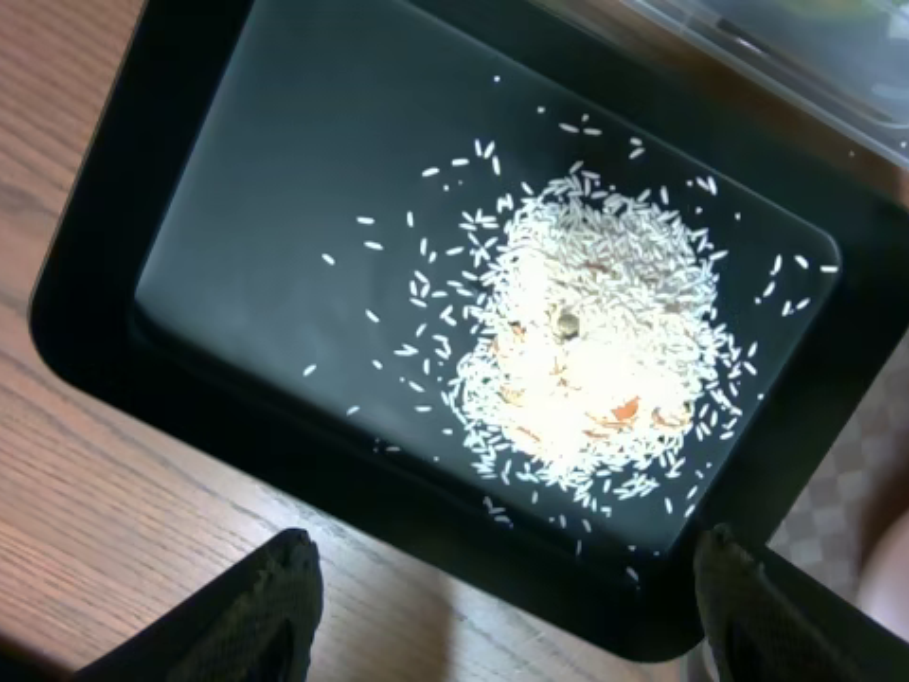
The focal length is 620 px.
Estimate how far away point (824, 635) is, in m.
0.06
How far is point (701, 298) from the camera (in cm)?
24.2
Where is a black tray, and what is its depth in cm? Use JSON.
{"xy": [260, 144], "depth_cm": 23.9}
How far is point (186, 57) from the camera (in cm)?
21.7
